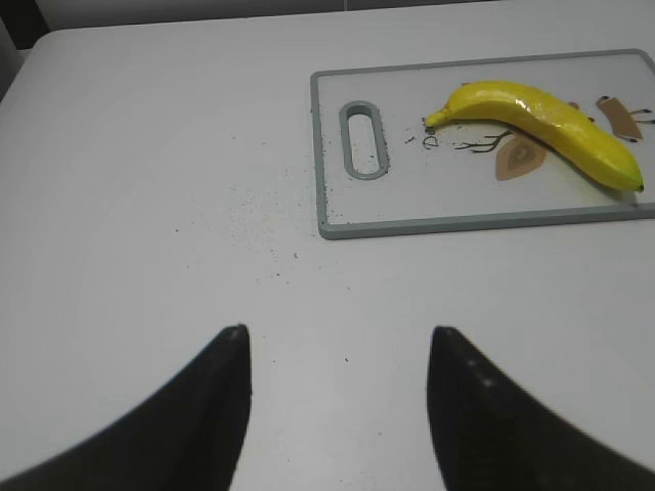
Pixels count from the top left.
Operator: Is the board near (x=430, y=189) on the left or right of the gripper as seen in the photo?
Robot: Right for the board near (x=430, y=189).
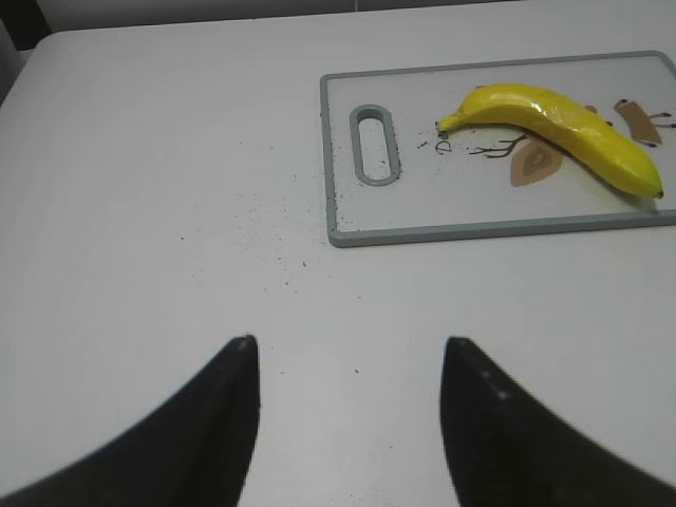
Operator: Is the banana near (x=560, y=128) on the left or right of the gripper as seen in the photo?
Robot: Right for the banana near (x=560, y=128).
